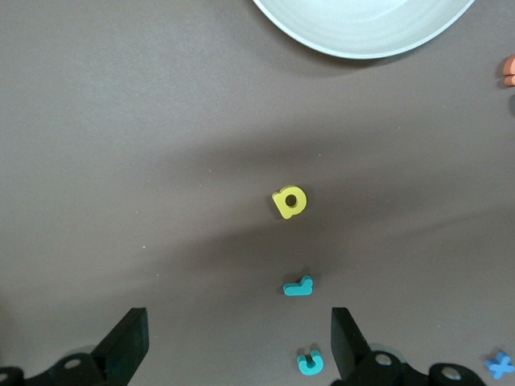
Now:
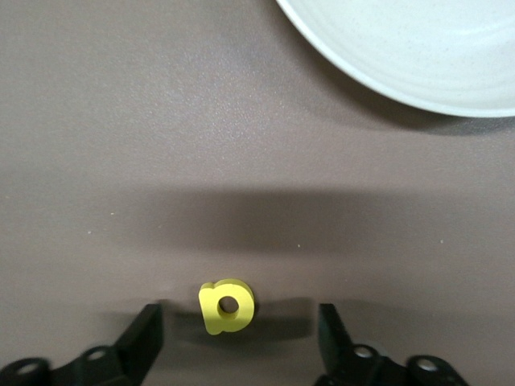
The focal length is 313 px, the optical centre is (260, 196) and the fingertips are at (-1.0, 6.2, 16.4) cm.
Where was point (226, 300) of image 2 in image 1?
[289, 198]
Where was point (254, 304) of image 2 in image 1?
[305, 195]
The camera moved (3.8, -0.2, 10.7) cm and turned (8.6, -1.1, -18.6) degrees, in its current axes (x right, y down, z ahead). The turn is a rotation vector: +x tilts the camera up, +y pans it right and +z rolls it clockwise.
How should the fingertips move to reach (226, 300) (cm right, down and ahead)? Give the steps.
Same point in image 1: (289, 198)
Lens distortion: small
Without the rotation = (289, 198) rotated by (-8.6, 1.1, 18.6) degrees = (286, 255)
Shift in x = 286 - 226 = 60 px
Pixels from centre = 286 - 260 = 26 px
Depth = (focal length · move right - pixels from centre · move ahead) / shift = (313 · 3.8 - 26 · 10.7) / 60 = (1189.4 - 278.2) / 60 = 911.2 / 60 = 15.2 cm
Right of the camera = (x - centre x) · depth / focal length = (226 - 260) · 15.2 / 313 = -1.7 cm
Down from the camera = (y - centre y) · depth / focal length = (300 - 196) · 15.2 / 313 = 5.1 cm
Offset = (right, down, depth) - fingertips = (-1.7, 5.1, 15.2) - (-1.0, 6.2, 16.4) = (-0.7, -1.1, -1.2) cm
Would closing now pinch that exact spot? maybe
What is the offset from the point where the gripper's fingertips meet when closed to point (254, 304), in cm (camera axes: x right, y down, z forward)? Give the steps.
Same point in image 1: (305, 195)
Lens distortion: small
Without the rotation = (305, 195) rotated by (-8.6, 1.1, 18.6) degrees = (302, 257)
Shift in x = 302 - 254 = 48 px
Pixels from centre = 302 - 260 = 42 px
Depth = (focal length · move right - pixels from centre · move ahead) / shift = (313 · 3.8 - 42 · 10.7) / 48 = (1189.4 - 449.4) / 48 = 740 / 48 = 15.4 cm
Right of the camera = (x - centre x) · depth / focal length = (254 - 260) · 15.4 / 313 = -0.3 cm
Down from the camera = (y - centre y) · depth / focal length = (304 - 196) · 15.4 / 313 = 5.3 cm
Offset = (right, down, depth) - fingertips = (-0.3, 5.3, 15.4) - (-1.0, 6.2, 16.4) = (0.7, -0.9, -1.0) cm
Would closing now pinch that exact spot? yes
